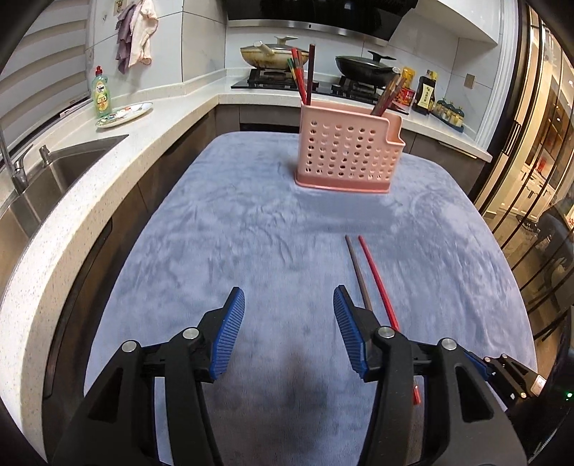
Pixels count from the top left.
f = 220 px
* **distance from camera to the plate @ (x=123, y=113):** 0.494 meters.
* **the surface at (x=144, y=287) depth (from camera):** 0.222 meters.
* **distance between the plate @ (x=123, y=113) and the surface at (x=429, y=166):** 0.966 meters.
